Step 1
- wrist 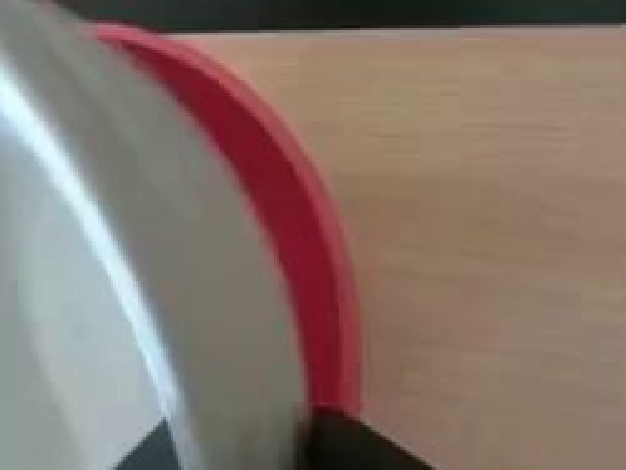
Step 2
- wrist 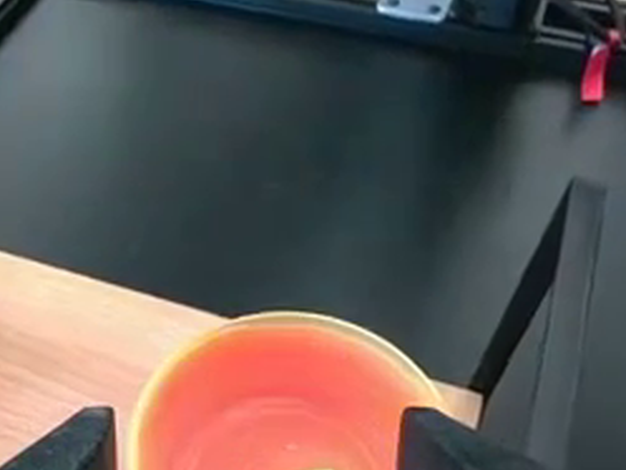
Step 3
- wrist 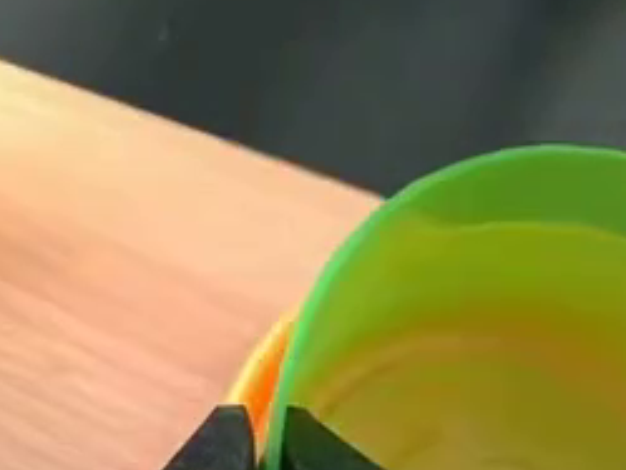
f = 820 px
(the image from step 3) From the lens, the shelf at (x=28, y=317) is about 20.1 cm away.
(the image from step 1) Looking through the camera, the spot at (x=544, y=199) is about 21.2 cm away.
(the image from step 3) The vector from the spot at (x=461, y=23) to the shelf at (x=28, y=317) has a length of 20.4 cm.
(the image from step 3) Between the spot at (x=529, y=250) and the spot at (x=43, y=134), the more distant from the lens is the spot at (x=43, y=134).
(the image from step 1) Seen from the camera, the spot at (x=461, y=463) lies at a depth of 20.1 cm.
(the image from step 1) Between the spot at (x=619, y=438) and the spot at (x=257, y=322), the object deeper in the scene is the spot at (x=619, y=438).
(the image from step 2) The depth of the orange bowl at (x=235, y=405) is 33.6 cm.
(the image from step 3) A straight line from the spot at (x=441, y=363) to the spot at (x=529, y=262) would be 2.4 cm long.
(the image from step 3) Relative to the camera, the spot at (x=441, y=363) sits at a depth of 15.6 cm.
